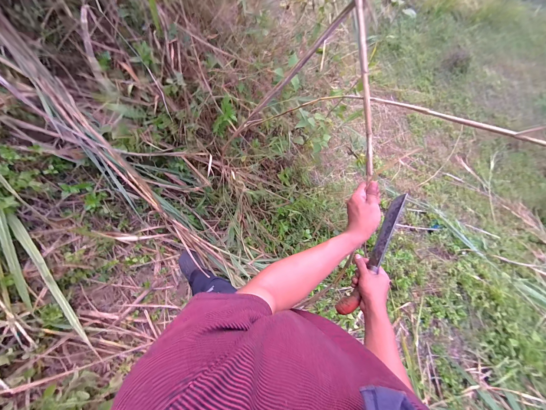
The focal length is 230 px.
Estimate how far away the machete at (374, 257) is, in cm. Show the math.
Edges: (406, 194), (342, 314)
Actual size ≈ 34.8 cm
Size in pixels = √((406 − 342)² + (314 − 194)²) = 136 px
Distance = focal length × actual size / size in pixels = 230 × 34.8 / 136 = 58.9 cm
